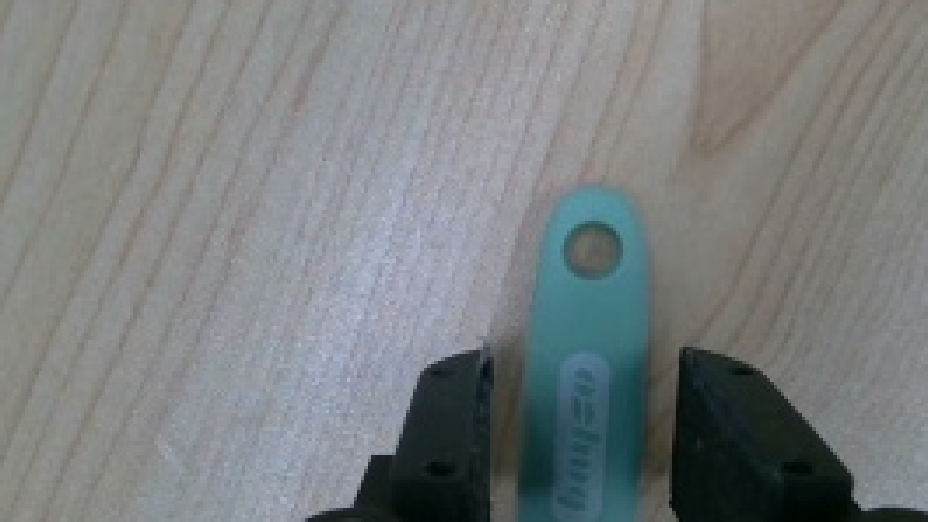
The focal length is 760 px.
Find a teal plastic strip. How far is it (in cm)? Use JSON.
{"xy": [590, 310], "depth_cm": 10.8}
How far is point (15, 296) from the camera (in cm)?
11.6
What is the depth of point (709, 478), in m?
0.08
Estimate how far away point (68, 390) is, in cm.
11.8
